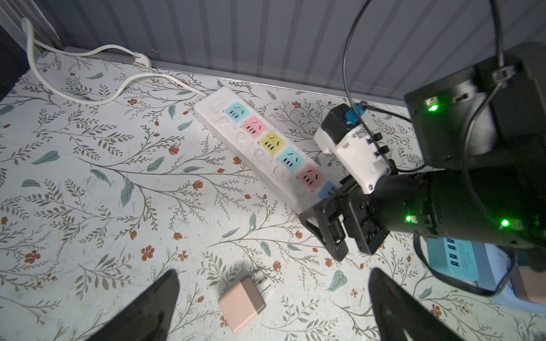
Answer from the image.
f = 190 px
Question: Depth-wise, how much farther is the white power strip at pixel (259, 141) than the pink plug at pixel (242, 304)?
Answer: 98 millimetres

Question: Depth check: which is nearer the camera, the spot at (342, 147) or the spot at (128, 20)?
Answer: the spot at (342, 147)

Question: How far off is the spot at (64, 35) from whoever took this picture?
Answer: 394 millimetres

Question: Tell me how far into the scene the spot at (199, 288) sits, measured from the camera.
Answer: 246 millimetres

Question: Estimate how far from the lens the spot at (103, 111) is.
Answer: 333 millimetres

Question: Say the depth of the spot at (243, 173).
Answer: 324 millimetres

